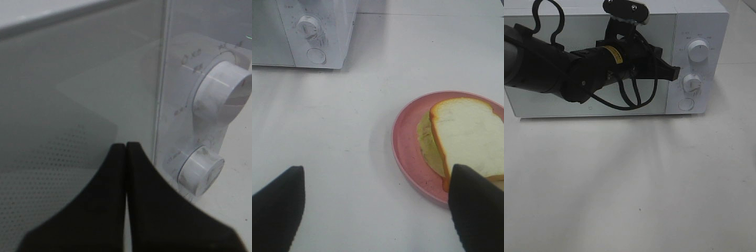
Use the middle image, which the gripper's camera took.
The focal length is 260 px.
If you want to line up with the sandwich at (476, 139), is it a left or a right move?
Right
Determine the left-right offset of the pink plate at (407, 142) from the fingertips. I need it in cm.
5.3 centimeters right
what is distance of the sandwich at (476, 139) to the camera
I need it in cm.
36.7 centimeters
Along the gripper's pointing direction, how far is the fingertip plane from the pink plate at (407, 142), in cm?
27.2 centimeters
